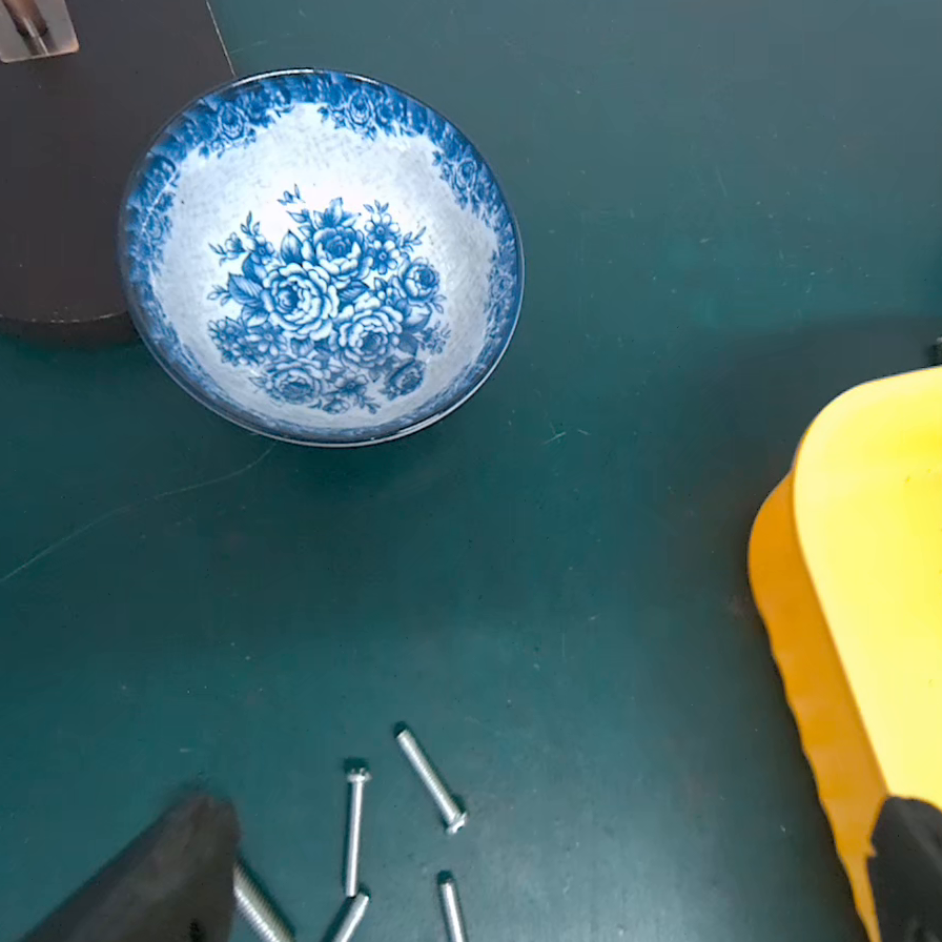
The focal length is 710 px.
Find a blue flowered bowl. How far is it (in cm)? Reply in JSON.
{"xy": [318, 230], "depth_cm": 25.3}
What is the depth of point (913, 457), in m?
0.30
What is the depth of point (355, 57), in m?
0.30
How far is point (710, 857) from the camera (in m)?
0.24
